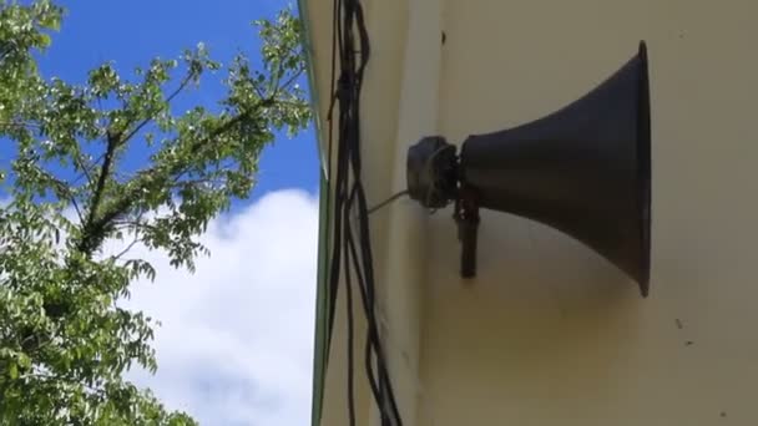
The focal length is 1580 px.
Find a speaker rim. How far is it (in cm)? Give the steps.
Position in the image: (645, 168)
Edges: (642, 41), (645, 295)
Size in the image = √((645 − 642)² + (295 − 41)²) = 254 px
Real size ≈ 41.4 cm
Distance = focal length × real size / size in the image = 1580 × 41.4 / 254 = 257.5 cm
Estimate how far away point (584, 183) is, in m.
2.60
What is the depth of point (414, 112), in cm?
317.7
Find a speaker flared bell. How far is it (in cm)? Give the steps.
Position in the image: (557, 172)
Edges: (408, 187), (650, 162)
Size in the image = √((650 − 408)² + (187 − 162)²) = 243 px
Real size ≈ 40.5 cm
Distance = focal length × real size / size in the image = 1580 × 40.5 / 243 = 263.3 cm
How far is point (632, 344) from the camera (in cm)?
268.5
